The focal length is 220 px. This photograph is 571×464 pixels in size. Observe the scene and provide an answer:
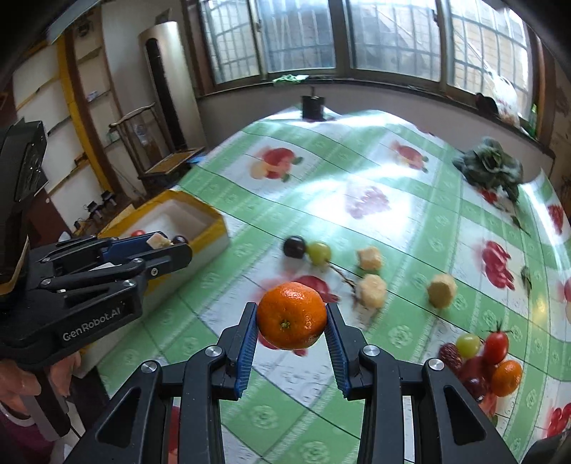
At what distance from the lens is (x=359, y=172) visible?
36.1cm

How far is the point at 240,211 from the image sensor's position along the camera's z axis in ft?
1.073

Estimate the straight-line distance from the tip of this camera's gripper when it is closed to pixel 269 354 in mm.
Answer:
74

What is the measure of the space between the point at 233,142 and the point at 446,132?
113.2 centimetres

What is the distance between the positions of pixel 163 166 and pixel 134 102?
0.839 m

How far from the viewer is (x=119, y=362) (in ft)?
0.574

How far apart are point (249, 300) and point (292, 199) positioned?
17.7 centimetres

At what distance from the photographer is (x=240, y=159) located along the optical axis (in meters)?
0.394

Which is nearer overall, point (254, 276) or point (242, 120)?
point (254, 276)

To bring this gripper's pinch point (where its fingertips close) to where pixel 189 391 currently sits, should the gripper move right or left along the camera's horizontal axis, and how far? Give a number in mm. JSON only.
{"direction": "left", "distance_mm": 32}

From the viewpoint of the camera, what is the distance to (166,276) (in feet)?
0.715

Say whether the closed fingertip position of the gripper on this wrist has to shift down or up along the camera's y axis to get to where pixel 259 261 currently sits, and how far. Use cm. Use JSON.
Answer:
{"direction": "up", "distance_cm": 2.7}

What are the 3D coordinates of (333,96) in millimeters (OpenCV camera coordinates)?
(284, -962, 1075)

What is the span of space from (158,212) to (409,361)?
42.7 cm

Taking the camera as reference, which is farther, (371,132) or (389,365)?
(371,132)

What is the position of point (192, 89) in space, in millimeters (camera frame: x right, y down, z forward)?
(-833, -1446, 1395)

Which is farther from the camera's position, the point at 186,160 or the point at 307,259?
the point at 186,160

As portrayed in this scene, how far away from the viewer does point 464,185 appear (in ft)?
1.046

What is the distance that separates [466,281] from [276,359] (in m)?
0.228

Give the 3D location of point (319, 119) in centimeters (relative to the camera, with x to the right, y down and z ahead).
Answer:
(7.7, -32.0, 45.2)

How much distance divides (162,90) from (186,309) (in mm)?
1921

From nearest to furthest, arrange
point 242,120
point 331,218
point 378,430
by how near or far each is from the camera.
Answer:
point 378,430 → point 331,218 → point 242,120

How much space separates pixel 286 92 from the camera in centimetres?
120.9

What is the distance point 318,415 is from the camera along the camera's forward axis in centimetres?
13.9

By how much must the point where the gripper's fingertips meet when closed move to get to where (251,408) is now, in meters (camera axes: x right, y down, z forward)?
(-0.030, 0.091, 0.018)

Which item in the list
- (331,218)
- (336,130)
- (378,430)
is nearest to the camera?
(378,430)

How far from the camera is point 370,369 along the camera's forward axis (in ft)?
0.227
